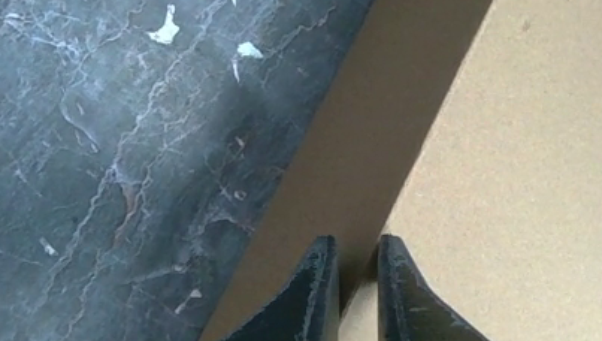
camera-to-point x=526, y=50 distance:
169 millimeters
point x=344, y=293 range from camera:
150 millimeters
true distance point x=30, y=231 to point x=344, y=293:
80 millimeters
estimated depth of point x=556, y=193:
180 millimeters
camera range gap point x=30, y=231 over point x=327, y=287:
55 millimeters
